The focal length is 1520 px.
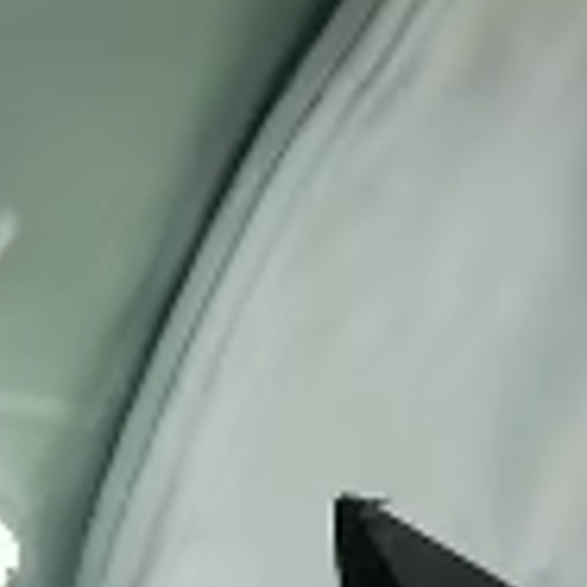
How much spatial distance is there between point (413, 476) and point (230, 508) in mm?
47

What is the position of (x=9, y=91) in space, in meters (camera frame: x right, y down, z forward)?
(-0.037, -0.026, 0.194)

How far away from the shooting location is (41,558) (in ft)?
0.812

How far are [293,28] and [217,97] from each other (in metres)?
0.015

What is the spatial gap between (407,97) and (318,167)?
1.8cm

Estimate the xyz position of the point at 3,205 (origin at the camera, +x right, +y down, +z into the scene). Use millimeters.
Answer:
(-39, -12, 203)

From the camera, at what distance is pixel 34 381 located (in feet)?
0.736

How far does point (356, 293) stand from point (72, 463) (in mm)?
57

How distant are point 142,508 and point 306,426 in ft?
0.112

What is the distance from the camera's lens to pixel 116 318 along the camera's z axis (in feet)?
0.749

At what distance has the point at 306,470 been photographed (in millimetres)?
278

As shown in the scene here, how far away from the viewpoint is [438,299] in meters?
0.275

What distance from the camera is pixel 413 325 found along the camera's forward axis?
0.274 metres

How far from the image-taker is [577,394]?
325 mm

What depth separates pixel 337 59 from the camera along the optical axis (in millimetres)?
228

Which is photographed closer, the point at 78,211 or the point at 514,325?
the point at 78,211

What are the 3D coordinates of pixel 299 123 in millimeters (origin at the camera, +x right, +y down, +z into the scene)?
(1, -26, 230)

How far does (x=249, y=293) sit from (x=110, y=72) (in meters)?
0.053

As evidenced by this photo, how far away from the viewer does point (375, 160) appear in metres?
0.245
